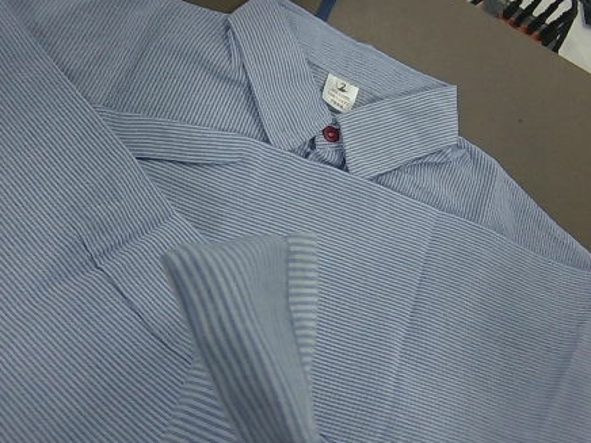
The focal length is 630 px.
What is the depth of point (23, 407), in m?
0.344
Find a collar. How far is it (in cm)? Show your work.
Location: (404, 121)
Endpoints: (240, 50), (431, 151)
Apparent size = sqrt((431 - 240)**2 + (151 - 50)**2) = 216 px
Physical size ~ 15.9 cm
Depth = focal length * physical size / apparent size = 630 * 15.9 / 216 = 46.4 cm
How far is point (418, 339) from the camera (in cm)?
42.9
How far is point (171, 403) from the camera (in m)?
0.369
